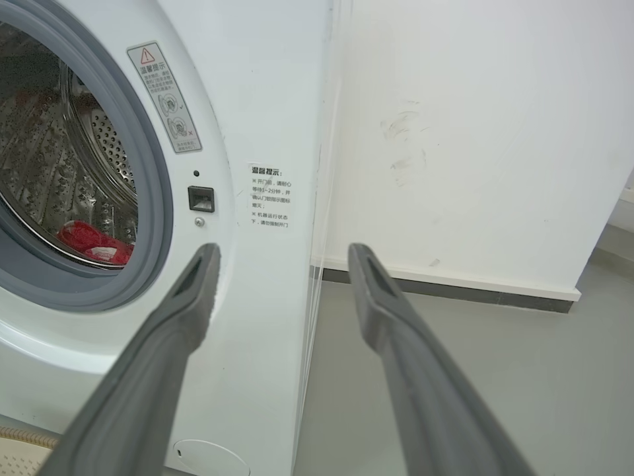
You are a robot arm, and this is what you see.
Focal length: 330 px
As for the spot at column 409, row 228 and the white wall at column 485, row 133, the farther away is the spot at column 409, row 228.
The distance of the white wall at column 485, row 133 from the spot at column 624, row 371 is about 24.7 inches.
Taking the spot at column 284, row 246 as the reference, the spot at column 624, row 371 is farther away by 20.5 inches.
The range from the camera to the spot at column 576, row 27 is 25.4 inches.
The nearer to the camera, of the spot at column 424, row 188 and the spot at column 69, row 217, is the spot at column 69, row 217.
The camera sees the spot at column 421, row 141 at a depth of 30.8 inches.
